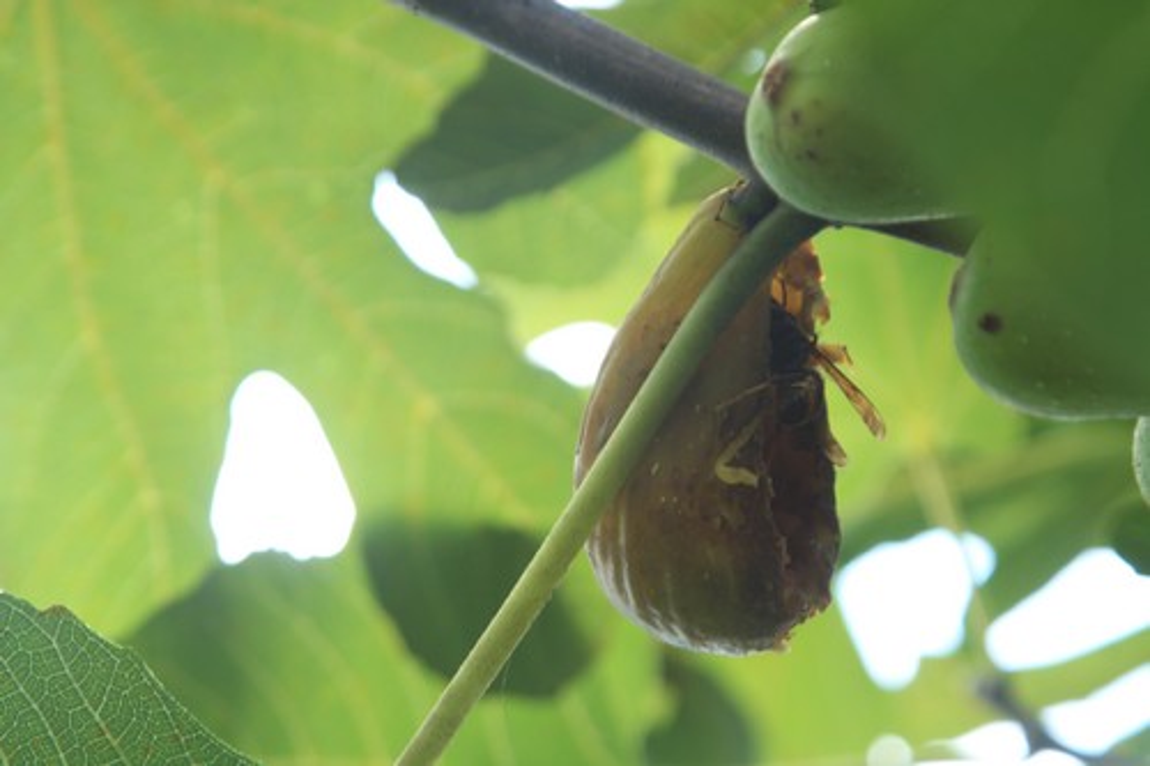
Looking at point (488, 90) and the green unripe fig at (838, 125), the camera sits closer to the green unripe fig at (838, 125).
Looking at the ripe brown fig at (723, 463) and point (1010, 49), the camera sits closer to point (1010, 49).
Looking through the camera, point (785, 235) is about 39.2 cm away.
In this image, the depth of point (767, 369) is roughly 41.6 cm.
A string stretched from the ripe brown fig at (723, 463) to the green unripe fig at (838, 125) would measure 7.4 cm.
